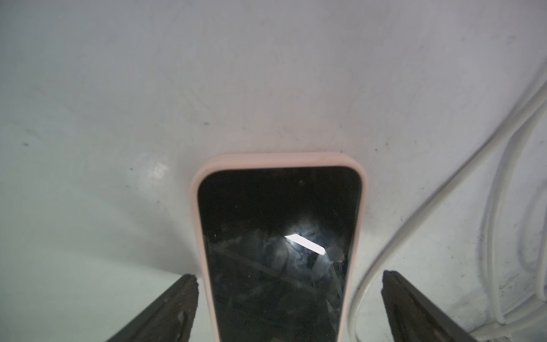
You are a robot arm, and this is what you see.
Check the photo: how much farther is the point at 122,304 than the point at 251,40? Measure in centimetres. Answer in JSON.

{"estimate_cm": 3.2}

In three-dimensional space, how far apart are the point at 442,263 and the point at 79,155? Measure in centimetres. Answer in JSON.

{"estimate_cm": 20.7}

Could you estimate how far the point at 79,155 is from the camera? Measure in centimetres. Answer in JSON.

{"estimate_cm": 7.0}

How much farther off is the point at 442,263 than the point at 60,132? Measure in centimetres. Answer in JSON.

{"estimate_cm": 6.8}

